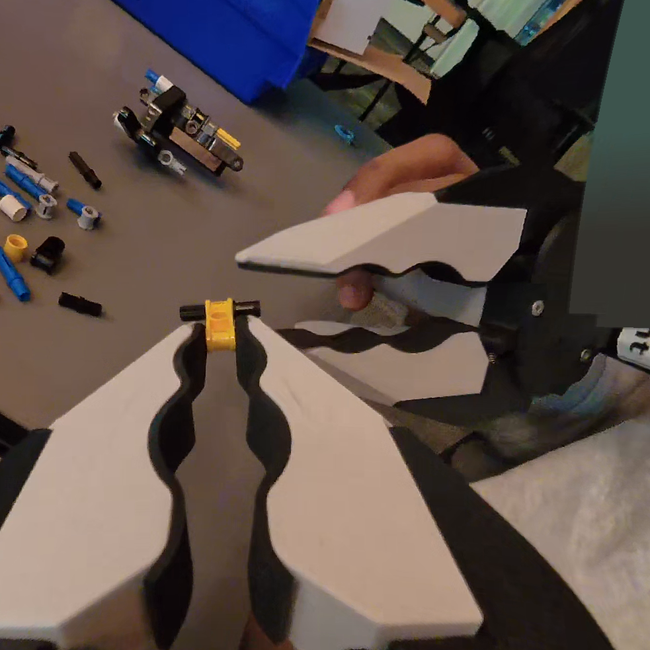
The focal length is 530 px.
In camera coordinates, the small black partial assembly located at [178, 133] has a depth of 307 millimetres.
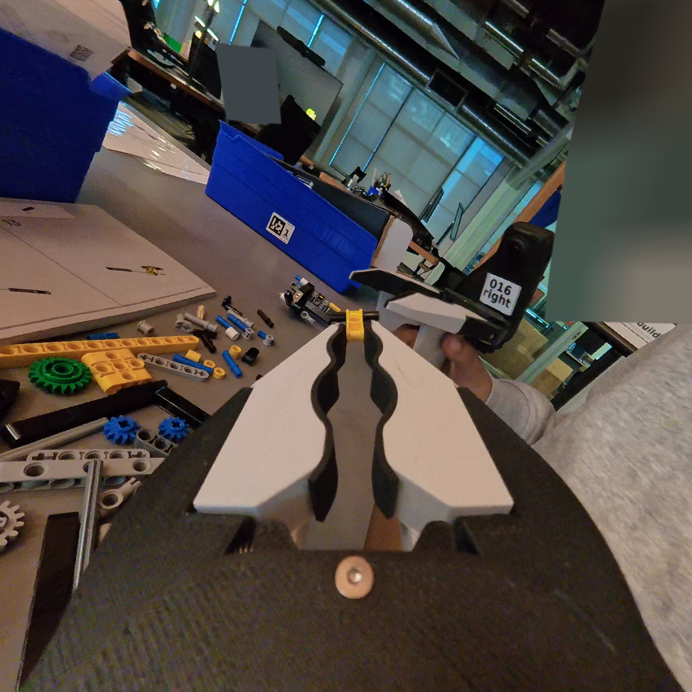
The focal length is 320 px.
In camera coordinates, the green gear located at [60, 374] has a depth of 153 millimetres.
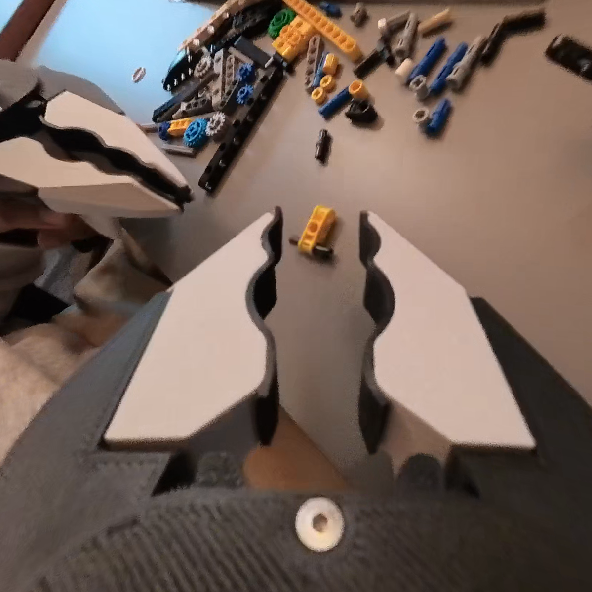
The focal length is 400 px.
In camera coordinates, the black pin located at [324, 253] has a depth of 173 millimetres.
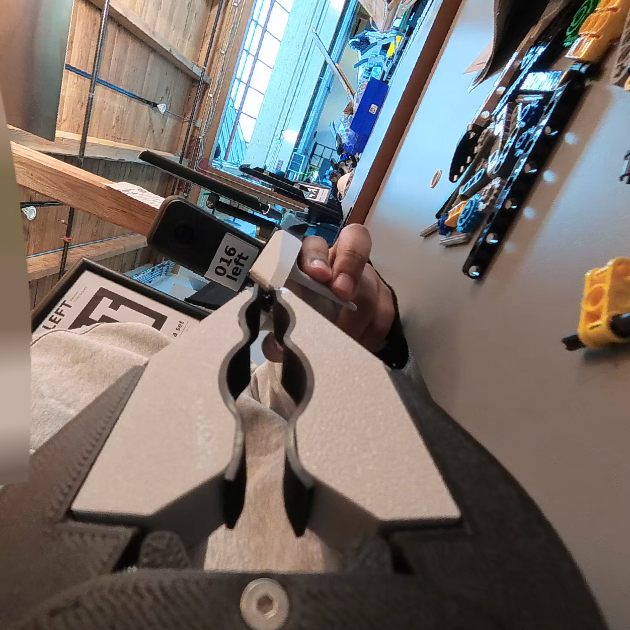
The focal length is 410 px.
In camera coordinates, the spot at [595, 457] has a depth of 101 millimetres.
